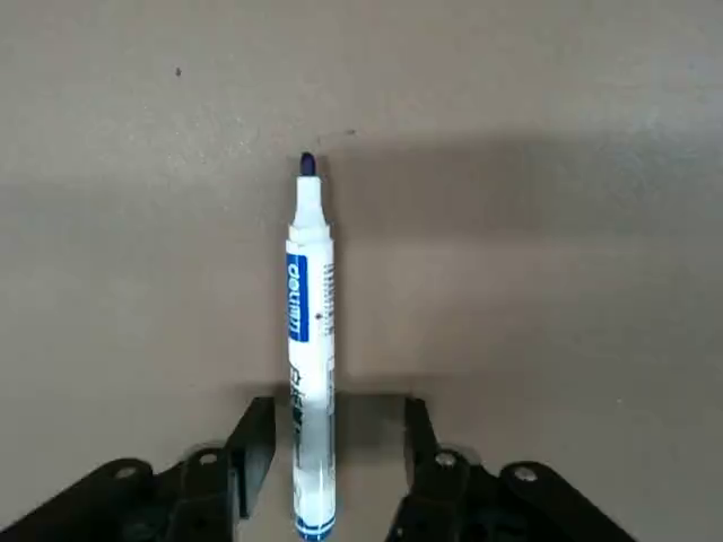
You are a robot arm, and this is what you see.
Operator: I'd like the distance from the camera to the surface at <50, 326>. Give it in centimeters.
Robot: 15.9 cm
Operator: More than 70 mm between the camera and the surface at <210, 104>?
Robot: Yes
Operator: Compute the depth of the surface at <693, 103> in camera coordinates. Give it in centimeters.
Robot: 12.9 cm
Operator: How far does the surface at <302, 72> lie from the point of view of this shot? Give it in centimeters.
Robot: 13.3 cm
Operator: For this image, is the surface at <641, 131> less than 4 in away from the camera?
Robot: No
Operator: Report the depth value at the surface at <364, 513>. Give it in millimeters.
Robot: 168 mm
